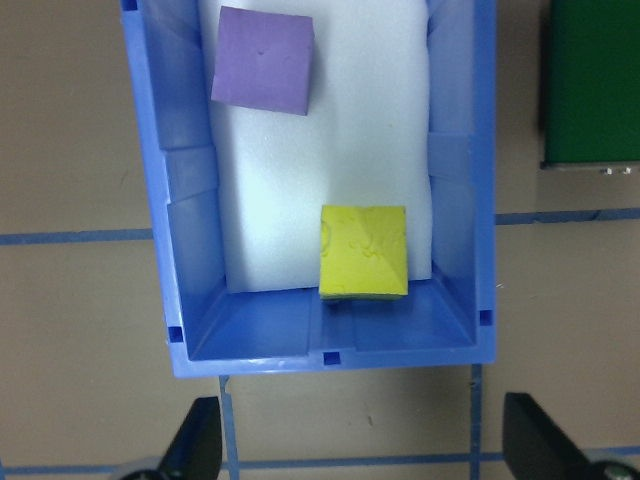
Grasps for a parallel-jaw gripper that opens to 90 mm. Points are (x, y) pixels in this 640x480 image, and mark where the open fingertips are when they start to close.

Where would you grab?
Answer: [[306, 245], [416, 245]]

